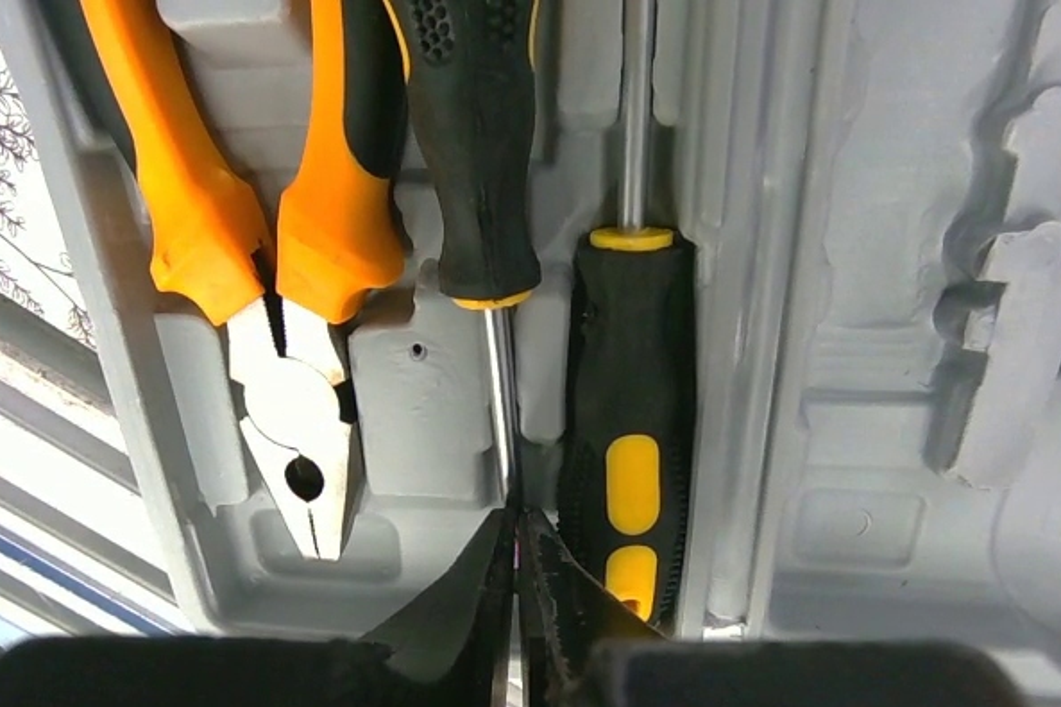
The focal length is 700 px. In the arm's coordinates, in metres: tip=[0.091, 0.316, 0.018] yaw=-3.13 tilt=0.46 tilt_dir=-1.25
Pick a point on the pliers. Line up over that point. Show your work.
Pliers: pixel (281, 294)
Spot straight below the gripper: (525, 496)
Gap right in the image ≈ -0.041 m
Gap up in the image ≈ 0.050 m
Image right, in the arm's axes = (cos(yaw), sin(yaw)) = (cos(-3.13), sin(-3.13)) = (-1.000, -0.012)
Image up, in the arm's axes = (-sin(yaw), cos(yaw)) = (0.012, -1.000)
Move = gap right * image right + gap up * image up = -0.041 * (-1.000, -0.012) + 0.050 * (0.012, -1.000) = (0.042, -0.050) m
Goal = tip + move = (0.091, 0.316) + (0.042, -0.050) = (0.133, 0.266) m
Length of the move = sqrt(0.042^2 + (-0.050)^2) = 0.065 m
Lined up before moving (within 0.02 m)? 0.065 >= 0.02, so no
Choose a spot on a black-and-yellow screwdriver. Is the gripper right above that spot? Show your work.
Black-and-yellow screwdriver: pixel (623, 491)
Spot straight below the gripper: (525, 496)
Gap right in the image ≈ 0.022 m
Gap up in the image ≈ 0.017 m
Image right, in the arm's axes = (cos(yaw), sin(yaw)) = (cos(-3.13), sin(-3.13)) = (-1.000, -0.012)
Image up, in the arm's axes = (-sin(yaw), cos(yaw)) = (0.012, -1.000)
Move = gap right * image right + gap up * image up = 0.022 * (-1.000, -0.012) + 0.017 * (0.012, -1.000) = (-0.022, -0.017) m
Goal = tip + move = (0.091, 0.316) + (-0.022, -0.017) = (0.069, 0.299) m
Length of the move = sqrt((-0.022)^2 + (-0.017)^2) = 0.028 m
Lined up (within 0.02 m)? 0.028 >= 0.02, so no
